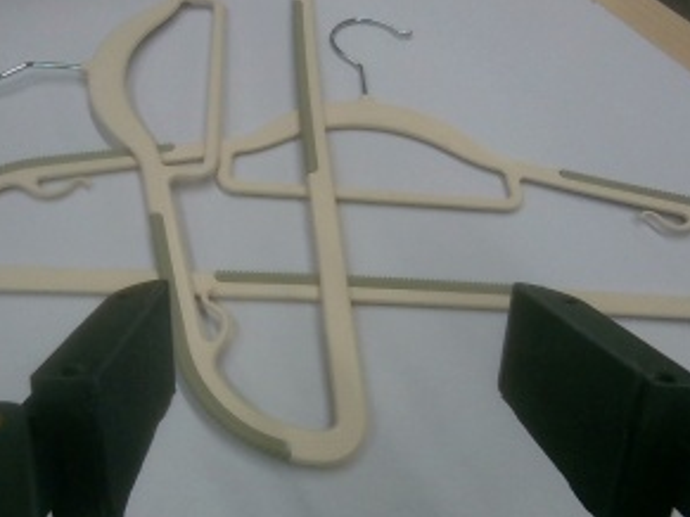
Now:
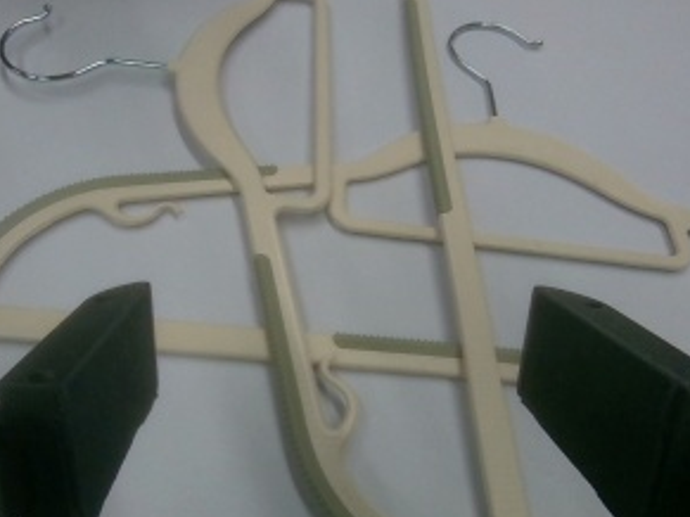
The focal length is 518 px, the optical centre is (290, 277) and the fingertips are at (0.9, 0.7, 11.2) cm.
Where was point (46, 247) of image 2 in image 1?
out of view
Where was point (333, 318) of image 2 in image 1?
[215, 260]
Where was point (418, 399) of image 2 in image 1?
[283, 318]
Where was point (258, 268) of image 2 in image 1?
[154, 224]
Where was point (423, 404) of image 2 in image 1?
[286, 321]
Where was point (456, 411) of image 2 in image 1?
[313, 326]
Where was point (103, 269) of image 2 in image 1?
[25, 232]
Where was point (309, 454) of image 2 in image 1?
[187, 360]
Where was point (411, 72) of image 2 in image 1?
[295, 62]
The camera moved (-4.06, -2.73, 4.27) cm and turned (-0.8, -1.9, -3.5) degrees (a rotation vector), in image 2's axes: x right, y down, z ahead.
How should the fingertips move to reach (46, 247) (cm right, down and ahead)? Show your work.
Match in image 1: out of view, so can't triangulate
Depth ≈ 19.3 cm
Right of the camera = (x − centre x) × depth / focal length = (46 − 290) × 19.3 / 518 = -9.1 cm
Down from the camera = (y − centre y) × depth / focal length = (247 − 277) × 19.3 / 518 = -1.1 cm
Offset = (right, down, depth) − fingertips = (-9.1, -1.1, 19.3) − (0.9, 0.7, 11.2) = (-10.0, -1.8, 8.1) cm
Would the fingertips close on that exact spot? no
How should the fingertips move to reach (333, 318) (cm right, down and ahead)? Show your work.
Match in image 1: (215, 260)
Lens distortion: small
Without the rotation = (215, 260) rotated by (0.8, 1.9, 3.5) degrees = (234, 249)
Disparity in x = 234 − 333 = -99 px
Pixels from centre = 234 − 290 = -56 px
Depth = (focal length × move right − pixels from centre × move ahead) / disparity = (518 × (-4.06) − (-56) × 4.27) / (-99) = (-2103.08 − (-239.12)) / (-99) = -1863.96 / (-99) = 18.8 cm
Right of the camera = (x − centre x) × depth / focal length = (333 − 290) × 18.8 / 518 = 1.6 cm
Down from the camera = (y − centre y) × depth / focal length = (318 − 277) × 18.8 / 518 = 1.5 cm
Offset = (right, down, depth) − fingertips = (1.6, 1.5, 18.8) − (0.9, 0.7, 11.2) = (0.7, 0.8, 7.6) cm
Would the fingertips close on that exact spot? no
